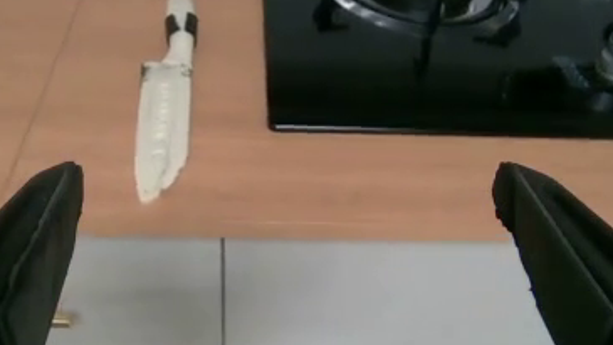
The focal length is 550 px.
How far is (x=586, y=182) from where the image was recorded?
1.575 feet

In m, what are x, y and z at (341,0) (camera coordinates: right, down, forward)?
(0.036, -0.184, 0.603)

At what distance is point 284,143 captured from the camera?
467mm

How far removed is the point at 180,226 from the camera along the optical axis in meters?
0.403

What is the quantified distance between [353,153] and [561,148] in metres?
0.184

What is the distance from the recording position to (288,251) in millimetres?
442

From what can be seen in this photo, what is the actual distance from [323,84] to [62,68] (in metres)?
0.239

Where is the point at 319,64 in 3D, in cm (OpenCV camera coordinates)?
(1.1, -10.3, 53.2)

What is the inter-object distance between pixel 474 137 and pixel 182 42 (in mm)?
276

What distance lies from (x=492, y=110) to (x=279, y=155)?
8.15 inches

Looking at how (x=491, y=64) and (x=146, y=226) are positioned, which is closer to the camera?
(x=146, y=226)

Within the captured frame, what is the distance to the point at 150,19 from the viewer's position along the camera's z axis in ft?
1.794

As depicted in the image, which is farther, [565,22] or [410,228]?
[565,22]

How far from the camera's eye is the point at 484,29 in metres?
0.600

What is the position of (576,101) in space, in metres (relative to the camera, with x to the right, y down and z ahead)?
(0.251, -0.066, 0.544)

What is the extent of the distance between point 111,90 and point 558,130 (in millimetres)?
400

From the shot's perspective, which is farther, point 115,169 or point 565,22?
point 565,22

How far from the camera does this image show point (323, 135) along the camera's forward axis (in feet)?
1.576

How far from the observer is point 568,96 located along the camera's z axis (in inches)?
21.55

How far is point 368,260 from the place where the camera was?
458mm

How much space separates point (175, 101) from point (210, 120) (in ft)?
0.111
